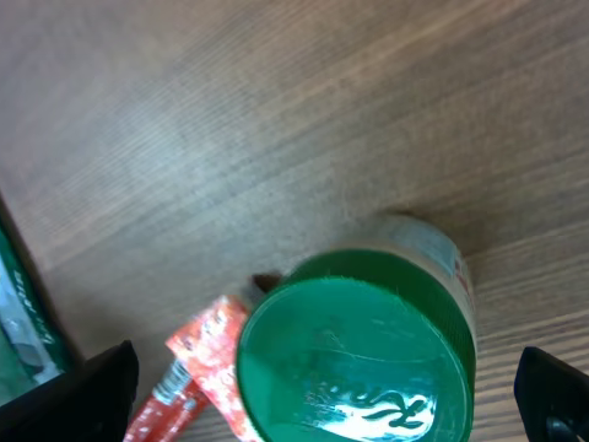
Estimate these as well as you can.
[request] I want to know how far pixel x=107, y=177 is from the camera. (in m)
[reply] 0.236 m
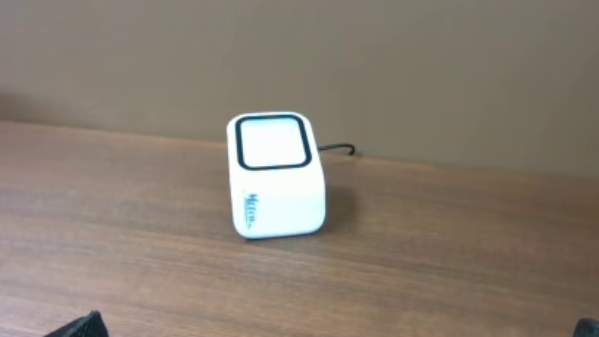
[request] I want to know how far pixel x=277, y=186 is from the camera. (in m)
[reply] 0.460 m
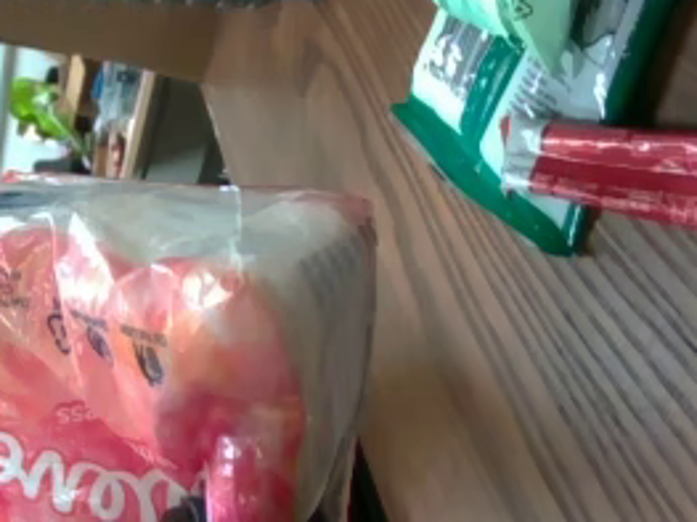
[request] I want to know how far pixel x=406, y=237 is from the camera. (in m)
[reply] 0.452 m
